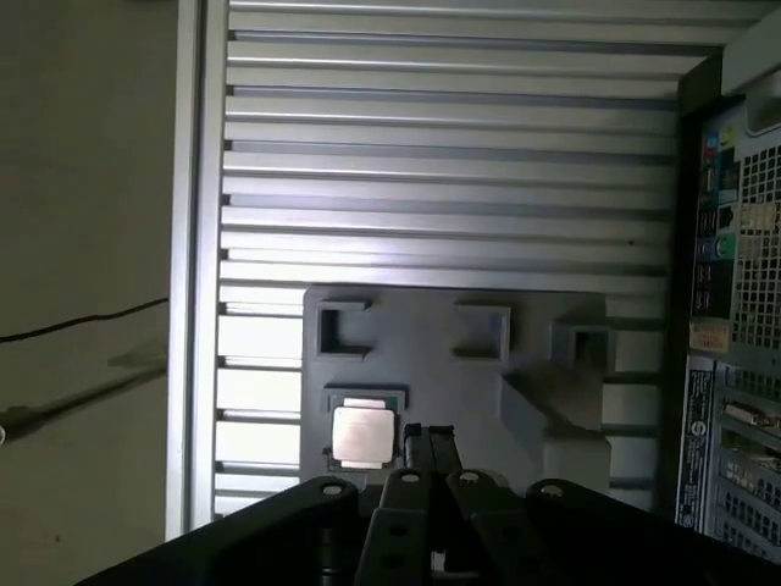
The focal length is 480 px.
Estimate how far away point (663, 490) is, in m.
0.34
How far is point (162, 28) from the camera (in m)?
1.17
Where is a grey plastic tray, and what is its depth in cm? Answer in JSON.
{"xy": [409, 327], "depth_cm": 34.7}
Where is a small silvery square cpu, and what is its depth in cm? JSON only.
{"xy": [364, 435], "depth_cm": 33.4}
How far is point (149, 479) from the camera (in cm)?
120.2
